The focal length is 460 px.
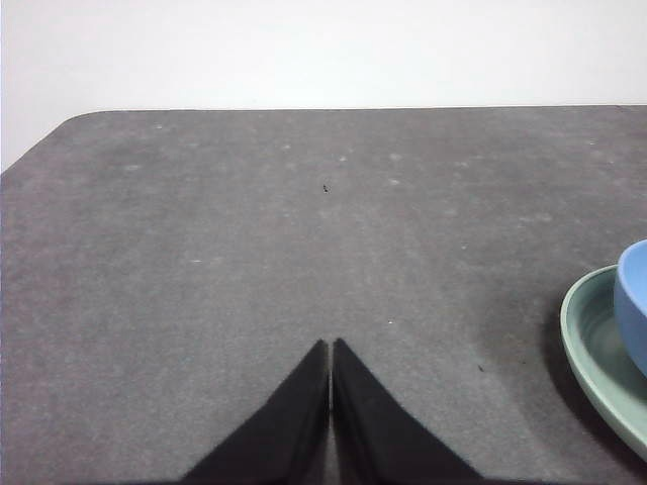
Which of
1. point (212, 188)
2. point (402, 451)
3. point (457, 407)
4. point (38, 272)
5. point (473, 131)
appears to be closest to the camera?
point (402, 451)

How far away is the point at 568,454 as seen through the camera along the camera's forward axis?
0.23m

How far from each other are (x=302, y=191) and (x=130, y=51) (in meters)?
0.36

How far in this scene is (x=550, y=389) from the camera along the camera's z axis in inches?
10.24

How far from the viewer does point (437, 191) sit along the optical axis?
18.58 inches

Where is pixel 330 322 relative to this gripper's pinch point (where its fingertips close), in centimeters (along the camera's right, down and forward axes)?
(-0.2, 2.3, 17.9)

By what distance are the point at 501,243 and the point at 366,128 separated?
0.999 feet

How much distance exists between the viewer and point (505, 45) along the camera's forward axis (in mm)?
684

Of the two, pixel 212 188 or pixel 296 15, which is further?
pixel 296 15

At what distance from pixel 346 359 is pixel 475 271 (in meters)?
0.27

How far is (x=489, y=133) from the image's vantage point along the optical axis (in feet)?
2.04

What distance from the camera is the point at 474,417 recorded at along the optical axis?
243 millimetres

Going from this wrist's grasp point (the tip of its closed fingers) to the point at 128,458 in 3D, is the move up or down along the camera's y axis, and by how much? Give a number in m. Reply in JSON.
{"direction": "down", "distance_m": 0.073}

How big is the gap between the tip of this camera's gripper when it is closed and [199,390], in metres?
0.16

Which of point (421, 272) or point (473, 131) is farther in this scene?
point (473, 131)

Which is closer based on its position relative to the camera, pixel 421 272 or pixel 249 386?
pixel 249 386

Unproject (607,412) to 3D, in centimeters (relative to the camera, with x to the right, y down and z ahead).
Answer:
(13.2, 8.2, 22.1)

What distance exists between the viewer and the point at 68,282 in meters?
0.33

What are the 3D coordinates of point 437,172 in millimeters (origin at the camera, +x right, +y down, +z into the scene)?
(119, -79, 514)

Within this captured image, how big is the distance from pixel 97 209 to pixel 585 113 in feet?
2.25

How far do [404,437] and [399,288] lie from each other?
0.26 metres

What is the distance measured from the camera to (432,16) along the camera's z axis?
65.1cm

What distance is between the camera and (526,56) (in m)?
0.69

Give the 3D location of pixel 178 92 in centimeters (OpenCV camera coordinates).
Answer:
(-22.1, -21.8, 66.6)

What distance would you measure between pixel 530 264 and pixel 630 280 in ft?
0.29

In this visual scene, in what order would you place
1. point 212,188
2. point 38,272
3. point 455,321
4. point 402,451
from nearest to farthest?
point 402,451
point 455,321
point 38,272
point 212,188

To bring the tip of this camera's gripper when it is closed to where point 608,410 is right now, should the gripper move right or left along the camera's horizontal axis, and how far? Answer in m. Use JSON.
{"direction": "right", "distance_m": 0.130}
